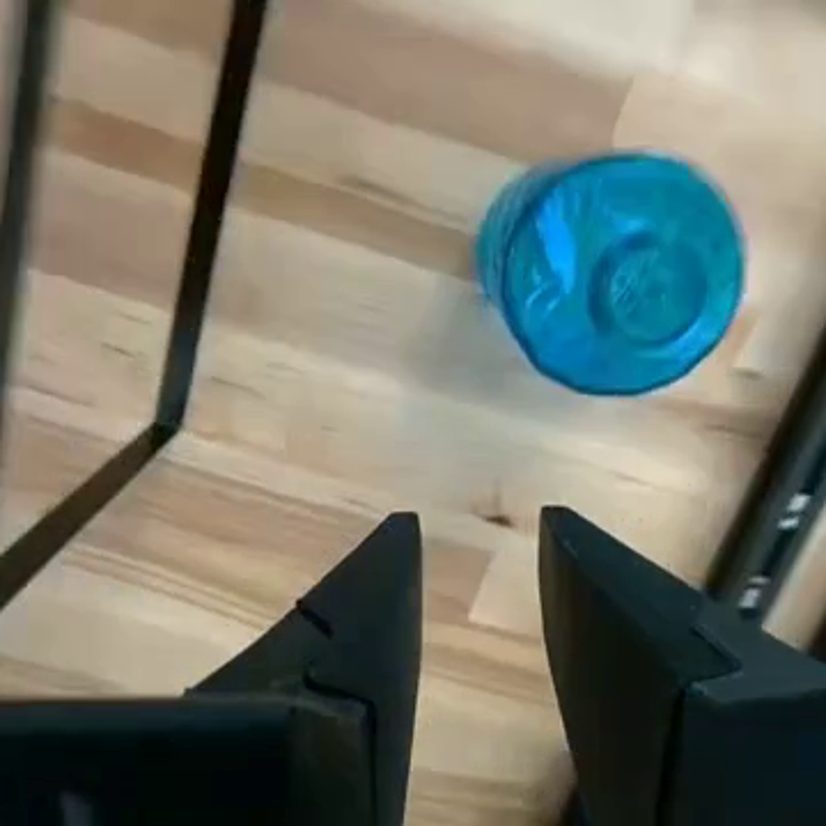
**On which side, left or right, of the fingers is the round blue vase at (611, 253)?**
right

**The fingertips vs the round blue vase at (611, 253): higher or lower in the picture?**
lower

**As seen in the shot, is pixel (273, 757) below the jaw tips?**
yes

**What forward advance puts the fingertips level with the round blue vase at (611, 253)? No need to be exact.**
8 centimeters

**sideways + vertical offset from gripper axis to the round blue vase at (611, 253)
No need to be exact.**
right by 4 centimeters and up by 3 centimeters

